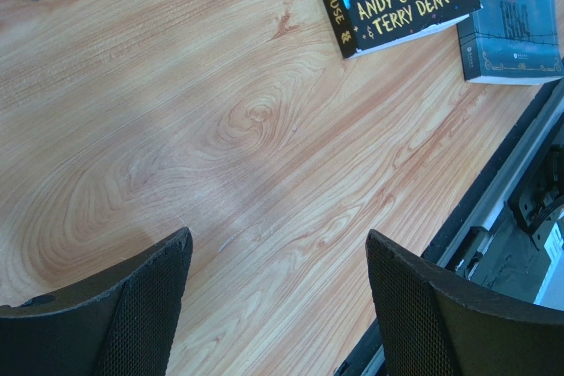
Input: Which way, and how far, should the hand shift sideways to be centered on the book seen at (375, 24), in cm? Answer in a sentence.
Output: Centering the tool tip on the book seen at (375, 24) calls for a sideways translation of 6.6 cm right.
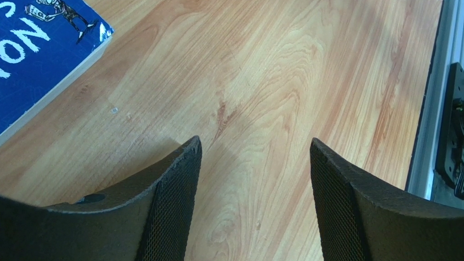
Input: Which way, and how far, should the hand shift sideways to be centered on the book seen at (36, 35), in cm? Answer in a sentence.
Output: Centering the tool tip on the book seen at (36, 35) calls for a sideways translation of 7.5 cm left.
